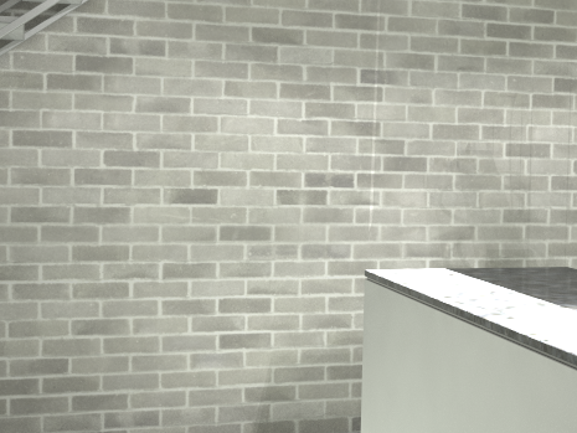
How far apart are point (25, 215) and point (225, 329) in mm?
1073

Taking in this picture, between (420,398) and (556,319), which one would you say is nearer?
(556,319)

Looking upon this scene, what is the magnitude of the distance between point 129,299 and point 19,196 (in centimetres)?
69

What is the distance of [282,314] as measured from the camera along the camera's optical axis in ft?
17.9

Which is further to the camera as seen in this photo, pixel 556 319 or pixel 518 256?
pixel 518 256

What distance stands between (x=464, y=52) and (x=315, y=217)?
3.76 feet

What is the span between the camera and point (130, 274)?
5.27 meters

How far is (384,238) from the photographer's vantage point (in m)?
5.54

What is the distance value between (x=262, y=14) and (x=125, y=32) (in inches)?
25.6

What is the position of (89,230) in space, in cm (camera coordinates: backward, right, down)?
(-521, -91, 6)

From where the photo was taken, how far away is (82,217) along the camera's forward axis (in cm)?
520

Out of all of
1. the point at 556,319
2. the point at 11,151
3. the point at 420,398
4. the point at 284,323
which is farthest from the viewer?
the point at 284,323

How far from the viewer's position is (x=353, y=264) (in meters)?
5.51

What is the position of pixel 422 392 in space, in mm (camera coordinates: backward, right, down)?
(-3718, 455, 597)

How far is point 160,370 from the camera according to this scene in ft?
17.5

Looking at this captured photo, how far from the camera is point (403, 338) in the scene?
391cm

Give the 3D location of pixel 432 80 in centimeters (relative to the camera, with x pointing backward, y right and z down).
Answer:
(-554, 73, -69)

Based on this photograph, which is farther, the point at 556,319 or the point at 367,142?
the point at 367,142

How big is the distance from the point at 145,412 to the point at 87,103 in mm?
1479

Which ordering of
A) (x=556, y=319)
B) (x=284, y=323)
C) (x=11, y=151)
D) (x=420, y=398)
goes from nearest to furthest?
(x=556, y=319) < (x=420, y=398) < (x=11, y=151) < (x=284, y=323)

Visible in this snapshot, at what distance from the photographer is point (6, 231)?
202 inches

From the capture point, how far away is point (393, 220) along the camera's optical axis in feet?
18.2

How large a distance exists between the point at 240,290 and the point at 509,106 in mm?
1685
